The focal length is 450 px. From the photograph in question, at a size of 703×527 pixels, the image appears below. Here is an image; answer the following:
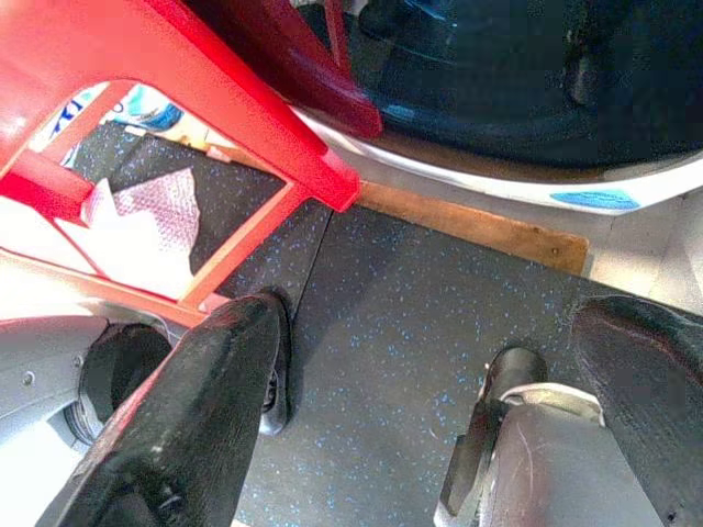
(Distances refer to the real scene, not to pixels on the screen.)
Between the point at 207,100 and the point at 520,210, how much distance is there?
0.512 metres

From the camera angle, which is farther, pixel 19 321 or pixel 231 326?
pixel 19 321

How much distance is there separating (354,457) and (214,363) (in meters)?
0.612

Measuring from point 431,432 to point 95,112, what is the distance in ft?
2.370

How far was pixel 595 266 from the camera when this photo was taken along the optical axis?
2.373ft

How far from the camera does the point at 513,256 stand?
0.596m

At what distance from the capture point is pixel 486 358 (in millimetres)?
589

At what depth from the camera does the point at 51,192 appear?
27.94 inches

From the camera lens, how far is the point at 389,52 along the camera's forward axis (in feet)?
1.801

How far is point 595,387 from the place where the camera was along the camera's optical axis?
9.6 cm

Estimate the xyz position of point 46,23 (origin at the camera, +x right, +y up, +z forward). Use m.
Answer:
(-0.173, 0.133, 0.250)

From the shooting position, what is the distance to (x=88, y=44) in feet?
0.890

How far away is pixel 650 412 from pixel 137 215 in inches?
30.91

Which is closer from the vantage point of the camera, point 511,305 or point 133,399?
point 133,399

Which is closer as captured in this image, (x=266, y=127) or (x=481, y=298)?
(x=266, y=127)

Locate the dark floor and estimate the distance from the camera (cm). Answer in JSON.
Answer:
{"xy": [406, 284], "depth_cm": 62.2}

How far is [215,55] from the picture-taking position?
1.123ft

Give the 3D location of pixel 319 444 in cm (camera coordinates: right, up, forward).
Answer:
(-4.8, -26.6, 63.4)
